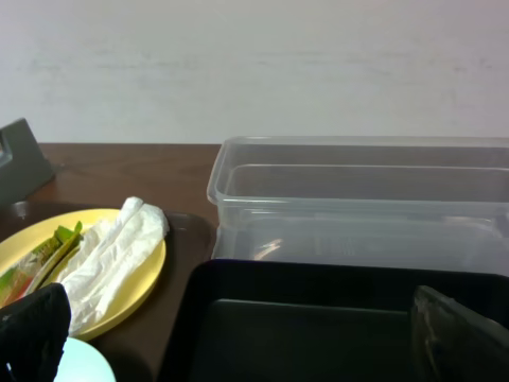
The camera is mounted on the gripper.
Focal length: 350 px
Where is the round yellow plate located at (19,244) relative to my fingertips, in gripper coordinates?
23.1 centimeters to the left, 13.4 centimeters down, 23.4 centimeters forward

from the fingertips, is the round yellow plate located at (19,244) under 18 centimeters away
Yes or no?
No

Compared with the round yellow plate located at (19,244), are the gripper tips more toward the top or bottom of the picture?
Bottom

